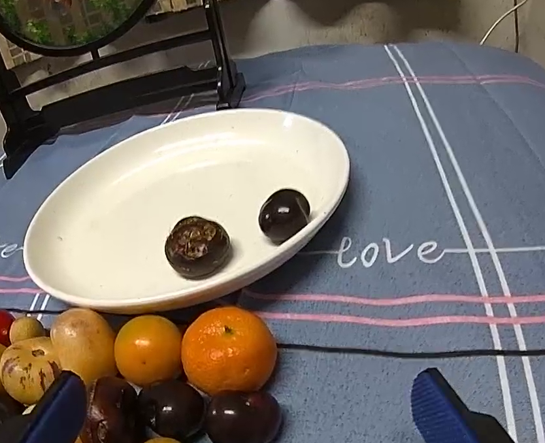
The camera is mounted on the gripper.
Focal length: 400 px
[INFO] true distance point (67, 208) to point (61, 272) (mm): 88
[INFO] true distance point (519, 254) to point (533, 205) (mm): 54
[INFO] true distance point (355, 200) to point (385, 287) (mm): 85
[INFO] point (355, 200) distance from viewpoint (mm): 282
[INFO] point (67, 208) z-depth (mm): 327
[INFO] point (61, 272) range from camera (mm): 260
